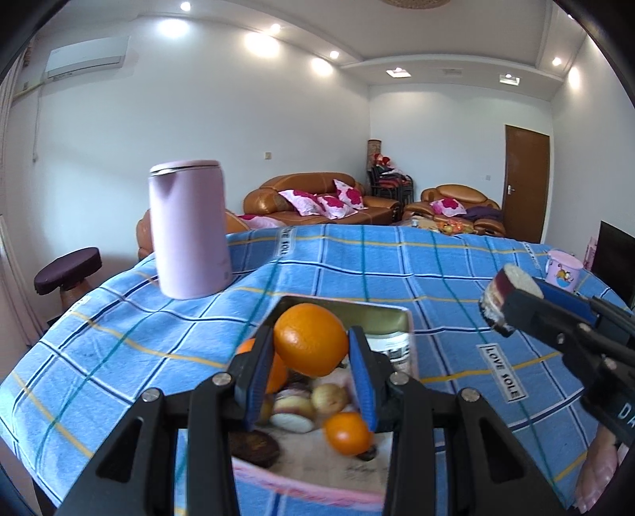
Picture this frame reflected across its vertical center line. On which side of the orange at (309, 337), right or left, does the tall lilac kettle land?
(A) right
(B) left
A
Calling sorted(objects, key=lambda o: o.y) on pixel coordinates with y pointing down, which is last, the orange at (309, 337) or the tall lilac kettle?
(A) the tall lilac kettle
(B) the orange
B
Using the usual image convention with the origin at the top-left corner, which has a greater row index: the orange at (309, 337) or the tall lilac kettle?
(A) the tall lilac kettle
(B) the orange
B
If the ratio of the length of the orange at (309, 337) to the length of the tall lilac kettle were reported as greater than 1, would that be an error?
(A) yes
(B) no
A
To centre the tall lilac kettle by extending the frame, which side should I extend, right or left?
(A) right
(B) left
B
Does `assert z(the orange at (309, 337)) >= z(the tall lilac kettle)` pass, with z the distance along the camera's optical axis?
(A) yes
(B) no
B
